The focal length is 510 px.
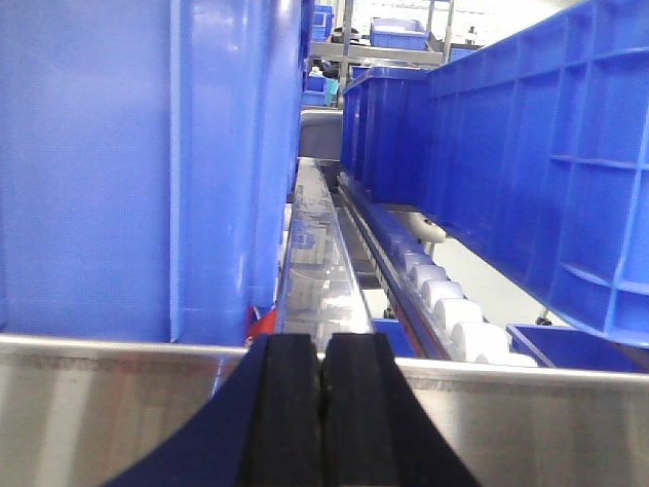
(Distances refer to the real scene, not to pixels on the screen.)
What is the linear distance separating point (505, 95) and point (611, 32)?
134mm

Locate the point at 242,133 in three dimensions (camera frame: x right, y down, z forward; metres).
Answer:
(-0.033, -0.044, 0.201)

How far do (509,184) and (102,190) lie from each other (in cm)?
27.5

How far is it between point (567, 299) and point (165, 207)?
0.215 m

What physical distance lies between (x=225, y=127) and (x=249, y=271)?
67mm

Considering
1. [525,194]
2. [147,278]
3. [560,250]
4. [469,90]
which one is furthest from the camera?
[469,90]

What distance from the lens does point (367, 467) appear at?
70mm

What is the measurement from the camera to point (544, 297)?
307 millimetres

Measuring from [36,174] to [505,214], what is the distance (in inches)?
11.85

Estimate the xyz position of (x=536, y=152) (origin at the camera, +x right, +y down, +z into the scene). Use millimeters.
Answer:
(131, -57, 317)

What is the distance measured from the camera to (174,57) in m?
0.179

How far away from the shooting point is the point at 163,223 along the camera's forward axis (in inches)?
7.86

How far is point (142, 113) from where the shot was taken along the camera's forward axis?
19.0 centimetres

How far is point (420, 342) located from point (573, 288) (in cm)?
9.8

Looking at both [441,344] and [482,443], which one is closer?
[482,443]

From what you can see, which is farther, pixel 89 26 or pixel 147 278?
pixel 147 278

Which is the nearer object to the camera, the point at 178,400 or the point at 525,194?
the point at 178,400

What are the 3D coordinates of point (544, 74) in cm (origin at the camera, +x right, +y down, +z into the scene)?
(13.5, -10.4, 31.3)

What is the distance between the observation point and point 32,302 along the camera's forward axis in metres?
0.212

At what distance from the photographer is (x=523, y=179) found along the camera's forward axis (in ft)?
1.107

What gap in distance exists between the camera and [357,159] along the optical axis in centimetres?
76.0

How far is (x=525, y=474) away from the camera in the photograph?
193 millimetres

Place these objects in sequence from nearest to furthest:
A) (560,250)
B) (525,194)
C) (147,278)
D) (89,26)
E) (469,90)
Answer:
(89,26)
(147,278)
(560,250)
(525,194)
(469,90)
